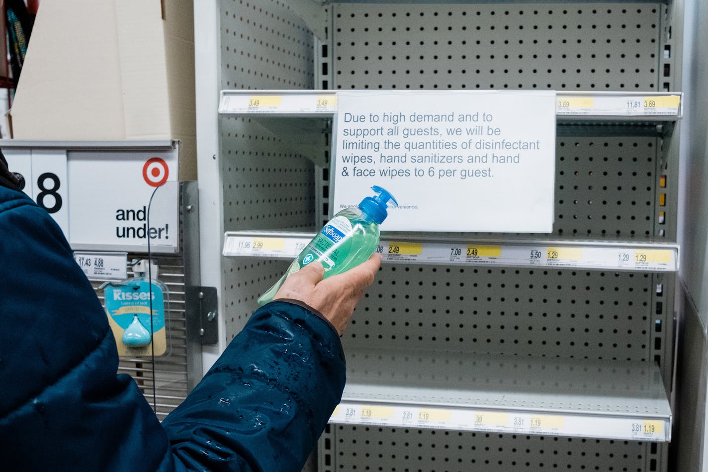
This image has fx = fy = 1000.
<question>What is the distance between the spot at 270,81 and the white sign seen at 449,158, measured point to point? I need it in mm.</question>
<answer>Approx. 545 mm.</answer>
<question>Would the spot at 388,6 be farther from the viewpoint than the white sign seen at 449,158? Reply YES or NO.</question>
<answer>YES.</answer>
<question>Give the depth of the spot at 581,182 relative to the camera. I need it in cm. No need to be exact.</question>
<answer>Approx. 241 cm.</answer>
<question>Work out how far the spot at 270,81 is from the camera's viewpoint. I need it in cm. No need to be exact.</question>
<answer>Approx. 231 cm.</answer>
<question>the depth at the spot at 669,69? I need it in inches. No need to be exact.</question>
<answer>Approx. 92 in.</answer>
